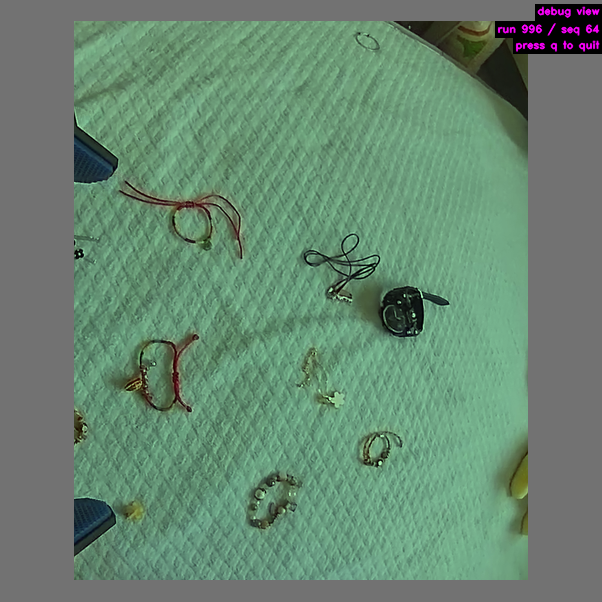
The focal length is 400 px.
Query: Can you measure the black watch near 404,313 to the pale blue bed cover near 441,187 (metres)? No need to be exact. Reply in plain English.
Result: The pale blue bed cover near 441,187 lies at a distance from the black watch near 404,313 of about 0.28 m.
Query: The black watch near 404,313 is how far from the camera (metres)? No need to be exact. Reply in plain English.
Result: The depth of the black watch near 404,313 is 0.50 m.
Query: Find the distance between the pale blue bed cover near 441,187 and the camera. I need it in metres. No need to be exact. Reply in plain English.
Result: In this image, the depth of the pale blue bed cover near 441,187 is roughly 0.64 m.
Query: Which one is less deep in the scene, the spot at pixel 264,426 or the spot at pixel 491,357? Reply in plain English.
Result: Of the spot at pixel 264,426 and the spot at pixel 491,357, the shallower in depth is the spot at pixel 264,426.
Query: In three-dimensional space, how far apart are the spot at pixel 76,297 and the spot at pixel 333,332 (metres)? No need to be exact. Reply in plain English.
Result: The direct distance between the spot at pixel 76,297 and the spot at pixel 333,332 works out to 0.30 m.
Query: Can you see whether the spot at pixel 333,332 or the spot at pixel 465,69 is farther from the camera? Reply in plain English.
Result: For the spot at pixel 333,332 versus the spot at pixel 465,69, the deeper object is the spot at pixel 465,69.
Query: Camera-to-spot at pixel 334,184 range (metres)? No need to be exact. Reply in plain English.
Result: The estimated depth of the spot at pixel 334,184 from the camera is 0.52 m.
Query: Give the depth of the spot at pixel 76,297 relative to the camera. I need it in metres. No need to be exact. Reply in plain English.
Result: The distance between the lens and the spot at pixel 76,297 is 0.34 m.
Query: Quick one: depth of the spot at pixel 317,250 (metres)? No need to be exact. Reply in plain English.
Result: The distance between the lens and the spot at pixel 317,250 is 0.49 m.
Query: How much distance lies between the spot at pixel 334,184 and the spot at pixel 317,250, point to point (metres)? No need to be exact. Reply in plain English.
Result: In the real scene, the spot at pixel 334,184 and the spot at pixel 317,250 are separated by 0.10 m, point to point.
